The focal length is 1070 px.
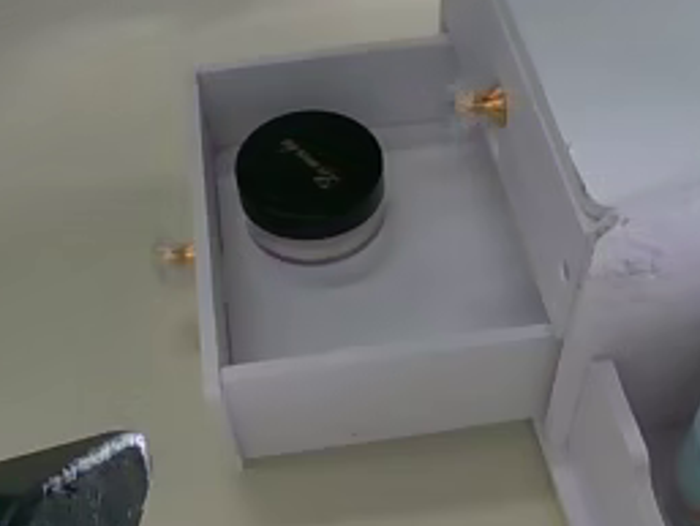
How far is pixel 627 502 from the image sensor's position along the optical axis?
29.9cm

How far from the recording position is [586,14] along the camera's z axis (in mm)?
335

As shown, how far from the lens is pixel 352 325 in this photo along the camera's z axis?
40.2 centimetres

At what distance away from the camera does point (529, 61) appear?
1.062ft

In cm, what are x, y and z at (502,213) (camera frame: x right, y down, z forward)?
(6.1, -1.9, 43.0)

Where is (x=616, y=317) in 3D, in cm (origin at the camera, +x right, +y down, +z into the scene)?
(7.8, 1.6, 30.9)

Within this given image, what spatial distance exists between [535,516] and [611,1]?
0.547ft

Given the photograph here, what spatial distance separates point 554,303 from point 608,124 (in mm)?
58

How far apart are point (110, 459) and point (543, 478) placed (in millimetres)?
284

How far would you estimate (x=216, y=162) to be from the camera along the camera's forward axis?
44.7 centimetres

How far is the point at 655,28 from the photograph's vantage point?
1.075 ft

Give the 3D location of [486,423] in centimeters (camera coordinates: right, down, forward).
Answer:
(4.8, 5.6, 37.0)

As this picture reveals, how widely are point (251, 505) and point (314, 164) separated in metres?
0.129

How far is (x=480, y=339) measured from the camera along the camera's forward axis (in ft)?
1.105

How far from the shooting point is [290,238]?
401 mm

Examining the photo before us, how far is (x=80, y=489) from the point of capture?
86 mm
